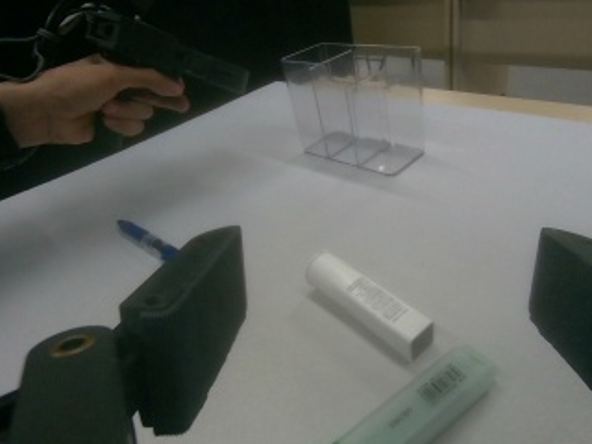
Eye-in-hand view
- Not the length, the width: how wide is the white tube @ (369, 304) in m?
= 0.022
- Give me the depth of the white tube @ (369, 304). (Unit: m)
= 0.227
